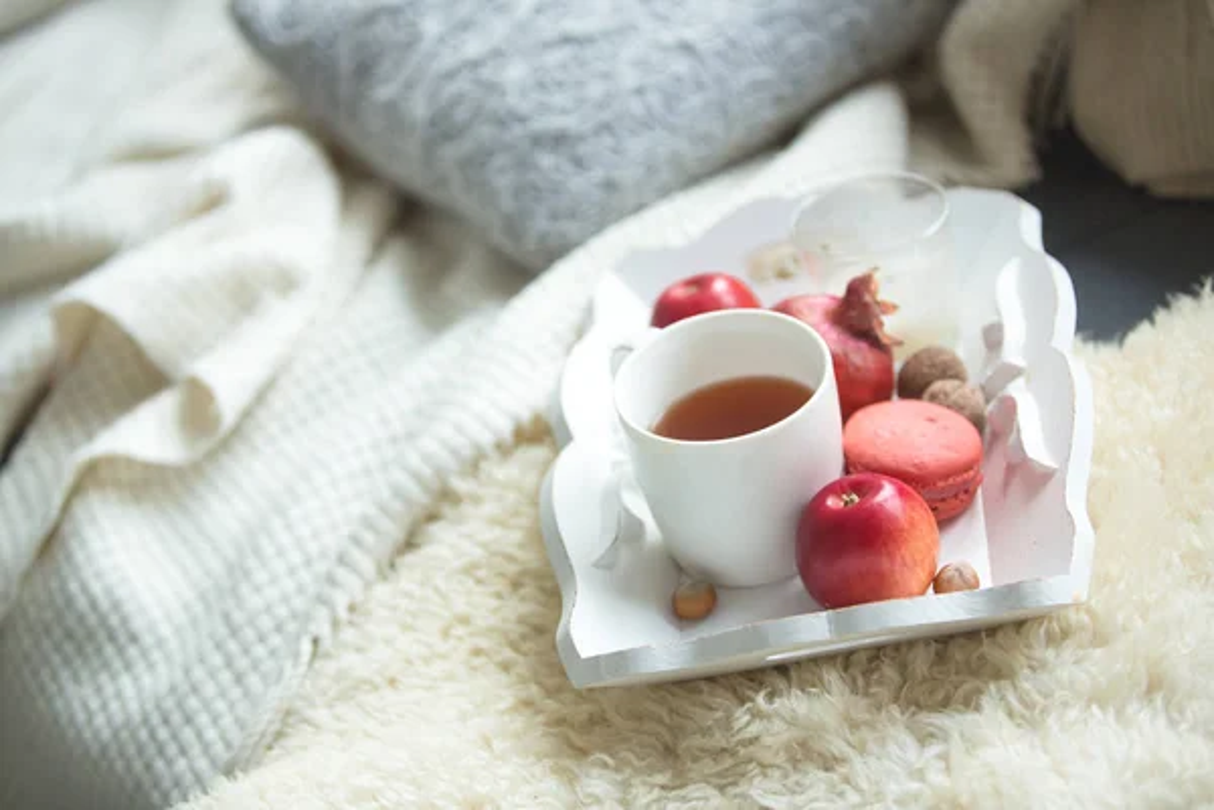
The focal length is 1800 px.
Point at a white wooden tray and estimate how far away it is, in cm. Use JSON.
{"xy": [779, 614], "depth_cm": 70.7}
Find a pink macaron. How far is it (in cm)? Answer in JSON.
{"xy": [917, 450], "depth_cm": 71.2}
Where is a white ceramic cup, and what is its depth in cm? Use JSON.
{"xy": [739, 472], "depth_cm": 68.1}
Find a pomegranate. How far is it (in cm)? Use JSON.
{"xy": [852, 339], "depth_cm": 75.9}
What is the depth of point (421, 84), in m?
0.976
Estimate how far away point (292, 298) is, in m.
0.976
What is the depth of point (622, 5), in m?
0.983
